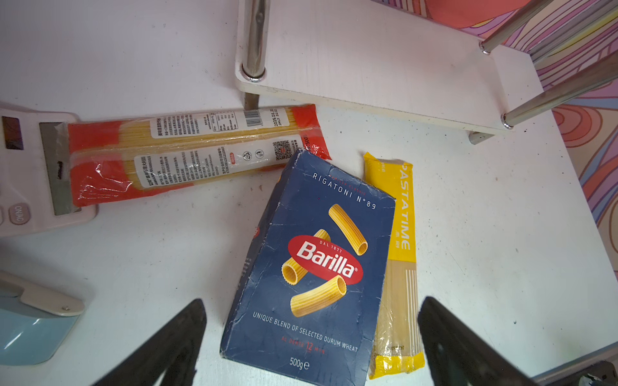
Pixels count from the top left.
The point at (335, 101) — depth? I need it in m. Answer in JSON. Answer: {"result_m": 0.293}
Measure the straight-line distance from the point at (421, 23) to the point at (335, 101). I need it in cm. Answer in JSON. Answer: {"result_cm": 26.3}
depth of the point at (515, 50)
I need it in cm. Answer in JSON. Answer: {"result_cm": 62.9}
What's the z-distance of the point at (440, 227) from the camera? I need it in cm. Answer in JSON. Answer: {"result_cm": 37.2}
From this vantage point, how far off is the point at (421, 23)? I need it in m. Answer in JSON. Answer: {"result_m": 0.396}
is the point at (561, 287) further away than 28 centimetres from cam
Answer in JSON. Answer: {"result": true}
